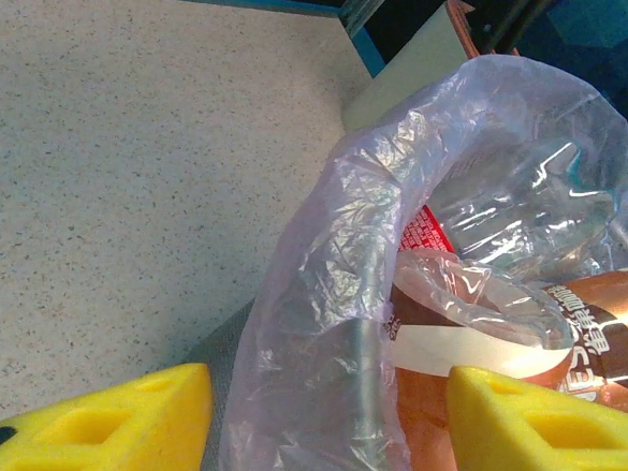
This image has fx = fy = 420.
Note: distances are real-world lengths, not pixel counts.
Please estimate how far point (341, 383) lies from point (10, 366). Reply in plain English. About 295 millimetres, straight-line.
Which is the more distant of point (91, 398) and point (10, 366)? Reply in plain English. That's point (10, 366).
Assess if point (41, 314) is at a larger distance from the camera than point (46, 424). Yes.
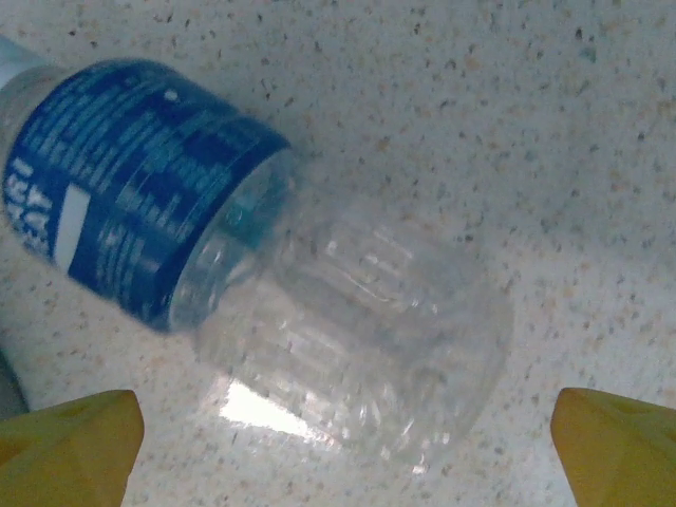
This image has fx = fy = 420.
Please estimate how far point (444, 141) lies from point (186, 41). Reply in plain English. About 95 millimetres, straight-line.
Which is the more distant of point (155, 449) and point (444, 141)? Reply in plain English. That's point (155, 449).
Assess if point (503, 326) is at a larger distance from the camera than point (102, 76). Yes.
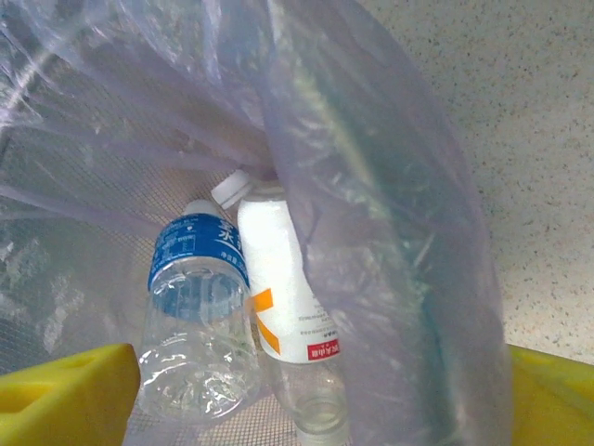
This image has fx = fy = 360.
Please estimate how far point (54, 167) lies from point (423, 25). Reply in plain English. About 325 millimetres, straight-line.
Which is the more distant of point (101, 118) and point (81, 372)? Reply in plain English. That's point (101, 118).
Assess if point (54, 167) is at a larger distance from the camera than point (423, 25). No.
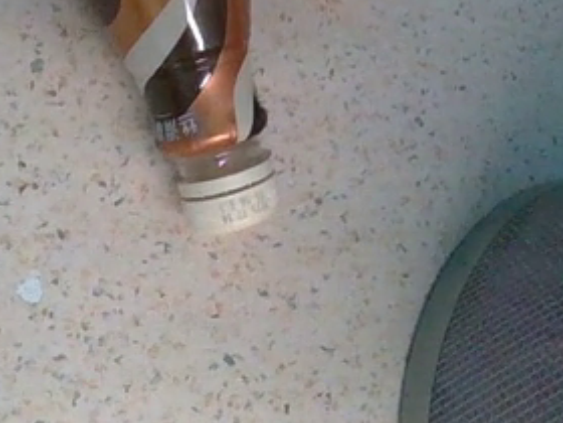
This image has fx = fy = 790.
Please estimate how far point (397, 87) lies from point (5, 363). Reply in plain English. About 181 millimetres, straight-line.
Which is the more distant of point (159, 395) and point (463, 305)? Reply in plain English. That's point (463, 305).
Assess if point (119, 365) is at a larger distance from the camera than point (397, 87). No.
